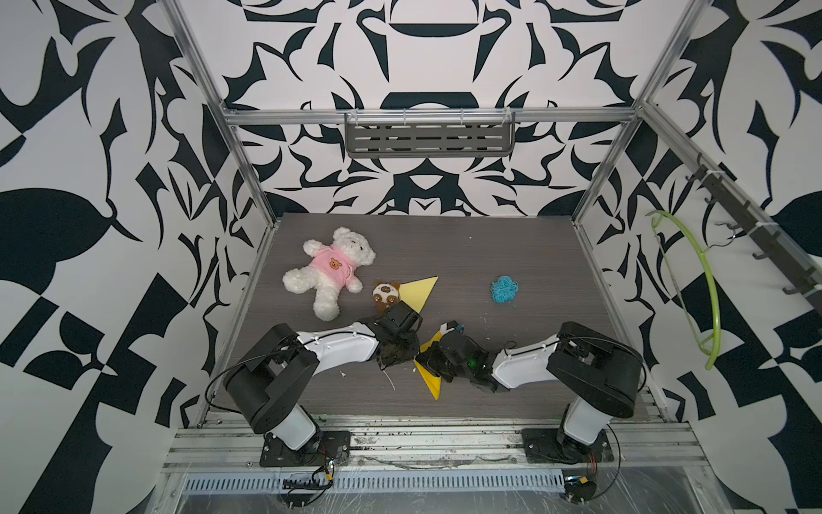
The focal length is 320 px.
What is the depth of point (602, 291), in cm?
109.1
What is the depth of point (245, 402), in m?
0.442
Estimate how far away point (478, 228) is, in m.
1.247
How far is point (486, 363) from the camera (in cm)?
70.1
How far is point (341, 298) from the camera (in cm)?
98.6
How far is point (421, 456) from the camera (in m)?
0.746
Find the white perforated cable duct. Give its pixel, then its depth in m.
(191, 483), 0.711 m
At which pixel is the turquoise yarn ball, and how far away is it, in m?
(504, 290), 0.999 m
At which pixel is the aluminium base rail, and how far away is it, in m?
(378, 445), 0.763 m
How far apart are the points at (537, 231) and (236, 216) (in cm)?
107.7
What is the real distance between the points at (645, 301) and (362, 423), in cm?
85.4
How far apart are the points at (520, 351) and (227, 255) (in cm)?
87.8
